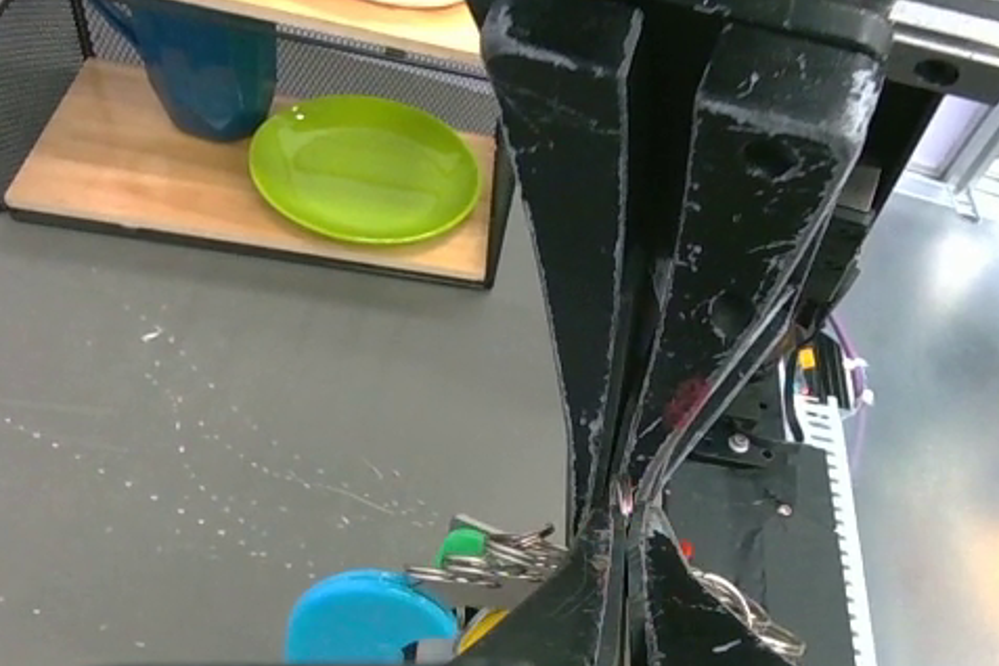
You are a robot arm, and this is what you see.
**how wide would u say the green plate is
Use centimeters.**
15.0

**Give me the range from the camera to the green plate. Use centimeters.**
56.2

